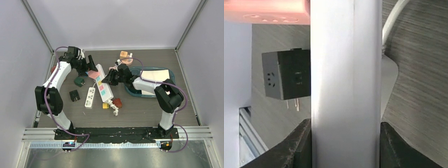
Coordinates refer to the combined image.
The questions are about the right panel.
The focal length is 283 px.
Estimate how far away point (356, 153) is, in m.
0.120
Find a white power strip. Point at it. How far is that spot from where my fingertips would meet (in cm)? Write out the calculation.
Where the fingertips would meet: at (348, 127), depth: about 14.9 cm
White power strip: at (345, 66), depth: about 11.4 cm
Forward = object depth - fingertip depth = 11.4 - 14.9 = -3.5 cm
Right of the fingertips: about 0.0 cm
Down from the fingertips: about -2.9 cm
Straight-line distance = sqrt(forward^2 + right^2 + down^2) = sqrt((-3.5)^2 + 0.0^2 + (-2.9)^2) = 4.5 cm
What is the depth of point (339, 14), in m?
0.112
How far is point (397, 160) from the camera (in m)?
0.091
